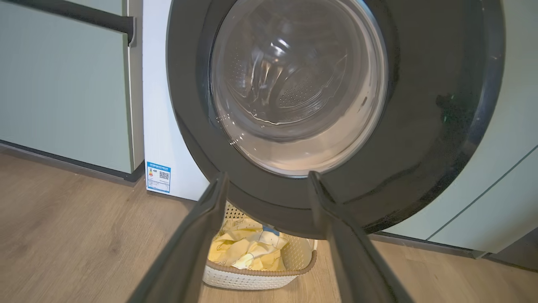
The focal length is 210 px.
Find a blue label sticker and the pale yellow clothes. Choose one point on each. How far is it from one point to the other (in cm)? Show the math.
Blue label sticker: pixel (158, 177), depth ≈ 60.3 cm
Pale yellow clothes: pixel (248, 253), depth ≈ 43.3 cm
Difference across the image ≈ 31.3 cm
Depth difference = 60.3 - 43.3 = 17.0 cm
Distance = √(difference across the image² + depth difference²) = √(31.3² + 17.0²) = 35.6 cm
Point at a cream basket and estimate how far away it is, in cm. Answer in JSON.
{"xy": [256, 277], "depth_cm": 44.0}
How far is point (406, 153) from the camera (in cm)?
24.8
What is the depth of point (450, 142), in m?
0.210
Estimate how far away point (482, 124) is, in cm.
18.8
